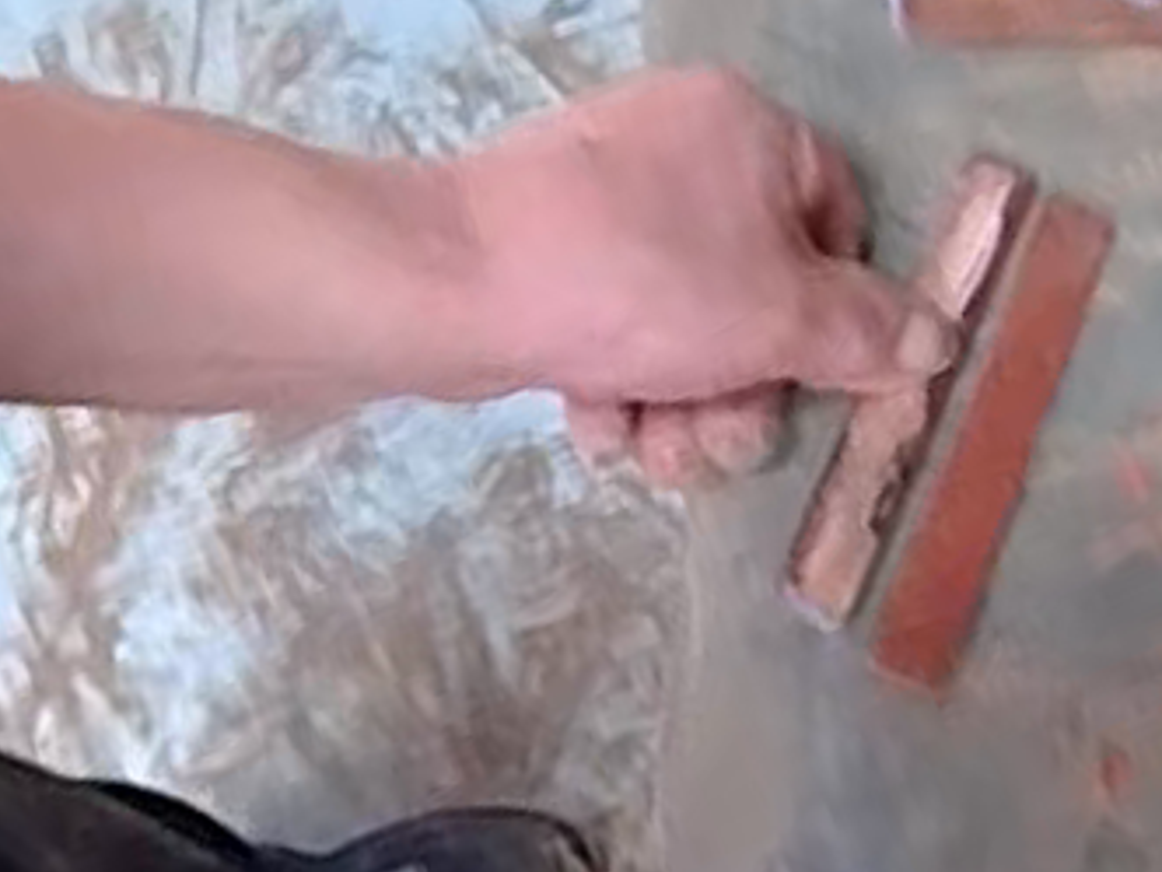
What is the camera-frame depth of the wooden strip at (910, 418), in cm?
47.9
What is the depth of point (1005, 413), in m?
0.475
